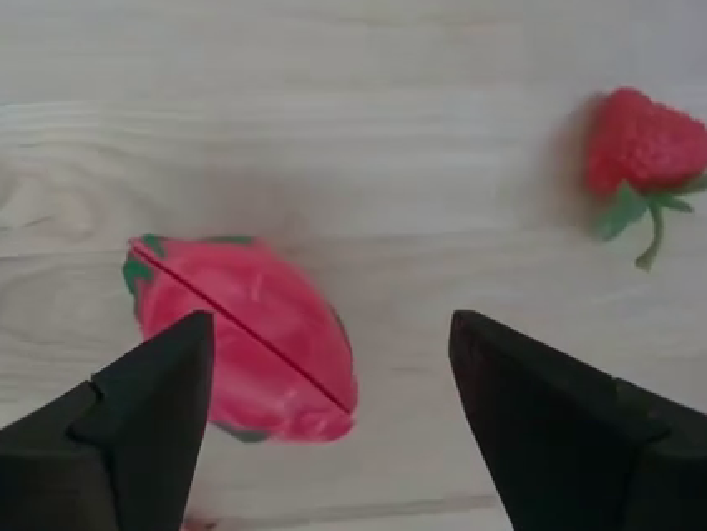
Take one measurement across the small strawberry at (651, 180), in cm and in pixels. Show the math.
Real size ≈ 3.6 cm
Edge pixels: (593, 128), (686, 211)
Apparent size = √((686 - 593)² + (211 - 128)²) = 125 px
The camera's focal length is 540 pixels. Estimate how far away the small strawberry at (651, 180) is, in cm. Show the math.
Depth = focal length × real size / apparent size = 540 × 3.6 / 125 = 15.6 cm
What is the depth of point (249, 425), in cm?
13.6
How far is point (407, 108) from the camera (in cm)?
17.1
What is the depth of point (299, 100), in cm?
16.8
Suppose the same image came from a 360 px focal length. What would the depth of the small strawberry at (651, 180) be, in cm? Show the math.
Depth = focal length × real size / apparent size = 360 × 3.6 / 125 = 10.4 cm
